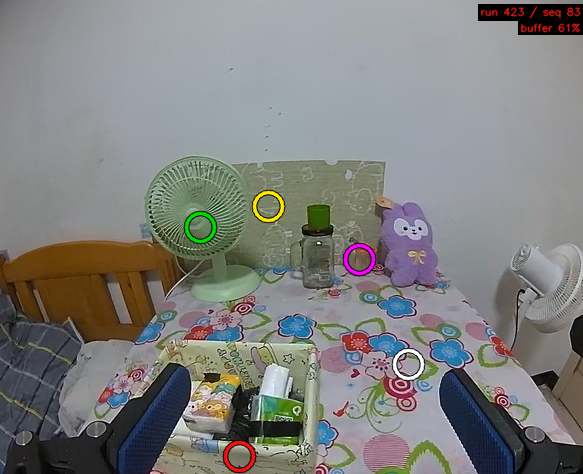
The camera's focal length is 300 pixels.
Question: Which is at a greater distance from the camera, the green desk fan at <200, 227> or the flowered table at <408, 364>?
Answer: green desk fan

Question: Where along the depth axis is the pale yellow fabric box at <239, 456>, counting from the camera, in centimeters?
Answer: 21.1

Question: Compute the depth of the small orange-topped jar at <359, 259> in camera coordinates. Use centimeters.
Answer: 73.2

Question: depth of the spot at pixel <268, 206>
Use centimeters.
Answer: 78.6

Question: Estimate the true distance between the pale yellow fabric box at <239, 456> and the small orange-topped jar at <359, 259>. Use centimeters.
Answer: 58.1

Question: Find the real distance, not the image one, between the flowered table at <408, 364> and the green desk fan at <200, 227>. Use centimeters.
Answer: 44.4

